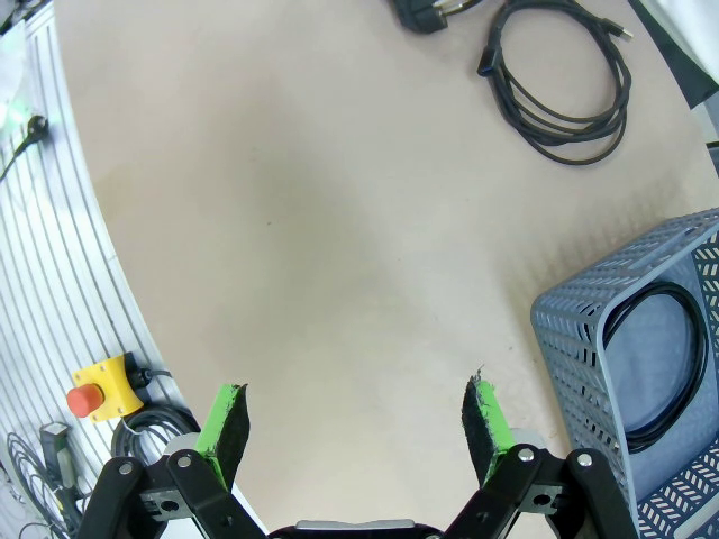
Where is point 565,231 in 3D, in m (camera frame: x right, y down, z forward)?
(0.180, -0.041, 0.319)

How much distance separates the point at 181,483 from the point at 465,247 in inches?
11.12

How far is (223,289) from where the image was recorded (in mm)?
326

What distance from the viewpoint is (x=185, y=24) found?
12.33 inches

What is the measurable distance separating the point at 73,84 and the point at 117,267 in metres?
0.244

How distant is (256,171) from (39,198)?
419 millimetres

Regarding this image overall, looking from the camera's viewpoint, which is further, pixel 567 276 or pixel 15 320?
pixel 15 320

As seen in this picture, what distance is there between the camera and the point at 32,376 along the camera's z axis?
479mm

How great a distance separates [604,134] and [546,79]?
0.240 ft

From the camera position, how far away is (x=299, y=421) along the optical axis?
331 millimetres

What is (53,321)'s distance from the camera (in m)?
0.475

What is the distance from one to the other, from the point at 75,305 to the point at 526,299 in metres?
0.560

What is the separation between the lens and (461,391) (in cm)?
32.7

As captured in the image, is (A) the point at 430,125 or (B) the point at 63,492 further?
(B) the point at 63,492

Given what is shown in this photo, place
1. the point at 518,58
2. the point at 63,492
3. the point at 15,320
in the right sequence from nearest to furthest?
1. the point at 518,58
2. the point at 63,492
3. the point at 15,320

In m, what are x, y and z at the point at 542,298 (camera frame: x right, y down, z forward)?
(0.151, 0.015, 0.311)

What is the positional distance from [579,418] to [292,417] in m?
0.238

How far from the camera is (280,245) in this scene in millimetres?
323

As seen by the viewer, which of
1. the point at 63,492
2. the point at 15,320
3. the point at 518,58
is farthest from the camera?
the point at 15,320

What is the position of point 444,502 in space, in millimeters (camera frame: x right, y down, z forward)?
(80, 207, 333)

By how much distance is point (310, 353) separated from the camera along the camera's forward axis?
12.89 inches

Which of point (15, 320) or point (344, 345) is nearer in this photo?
point (344, 345)

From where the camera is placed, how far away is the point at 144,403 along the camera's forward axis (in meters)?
0.469
